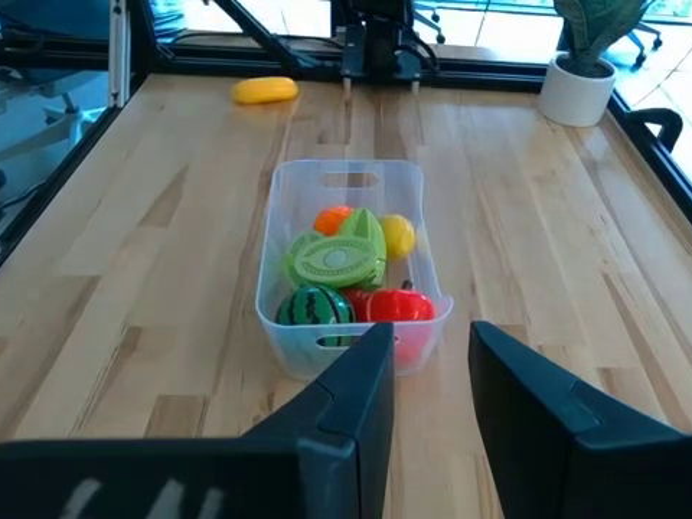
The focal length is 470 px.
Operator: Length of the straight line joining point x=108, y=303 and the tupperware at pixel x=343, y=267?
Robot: about 20.5 centimeters
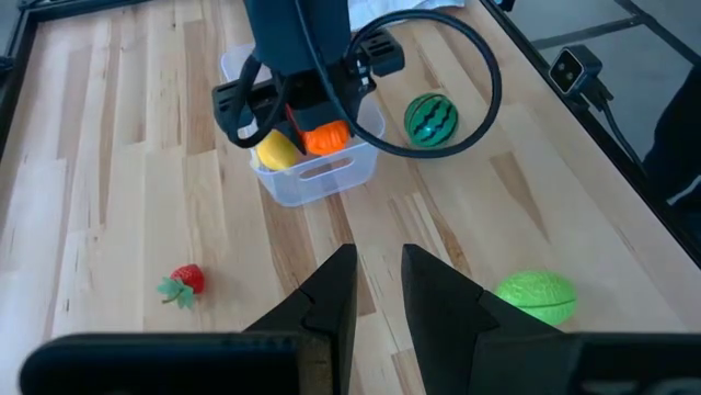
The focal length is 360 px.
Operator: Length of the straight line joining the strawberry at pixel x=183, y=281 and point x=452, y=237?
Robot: about 27.1 centimeters
